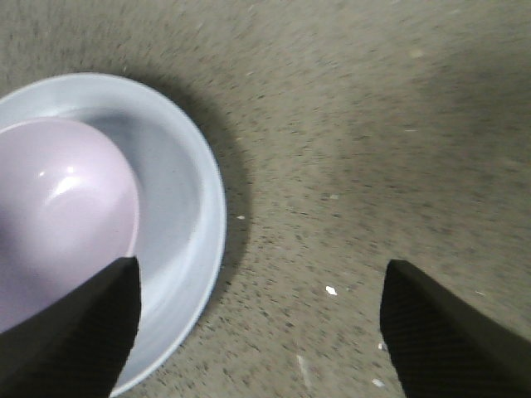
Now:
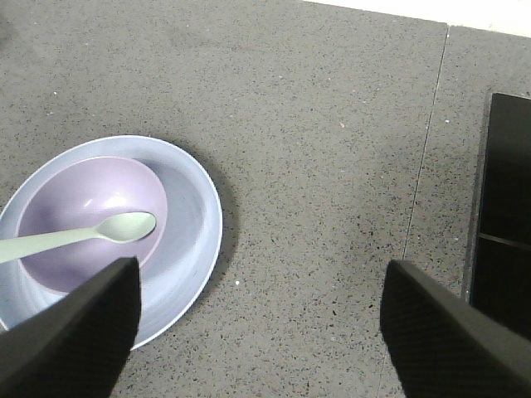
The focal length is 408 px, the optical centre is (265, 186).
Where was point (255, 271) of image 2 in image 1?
[272, 281]
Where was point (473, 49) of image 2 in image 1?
out of view
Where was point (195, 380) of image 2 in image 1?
out of view
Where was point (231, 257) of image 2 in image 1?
[239, 259]
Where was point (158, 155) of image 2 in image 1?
[134, 104]
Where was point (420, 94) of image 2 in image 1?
out of view
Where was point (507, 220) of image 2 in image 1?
out of view
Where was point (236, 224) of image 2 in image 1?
[247, 210]
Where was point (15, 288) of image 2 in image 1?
out of view
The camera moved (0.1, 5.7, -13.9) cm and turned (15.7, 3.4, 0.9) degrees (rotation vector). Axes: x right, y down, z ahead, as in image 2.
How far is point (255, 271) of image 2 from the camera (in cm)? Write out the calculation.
Match in image 1: (272, 281)
Lens distortion: small
With the camera's turn undone = (272, 281) rotated by (-15.7, -3.4, -0.9) degrees = (250, 411)
Disparity in y = 411 − 271 = 140 px
Pixels from centre = 411 − 186 = 225 px
Depth = (focal length × move down − pixels from centre × move ahead) / disparity = (408 × 5.7 − 225 × (-13.9)) / 140 = (2325.6 − (-3127.5)) / 140 = 5453.1 / 140 = 39.0 cm
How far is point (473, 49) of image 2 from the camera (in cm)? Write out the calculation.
Match in image 1: out of view, so can't triangulate
Depth by eye ≈ 51.5 cm
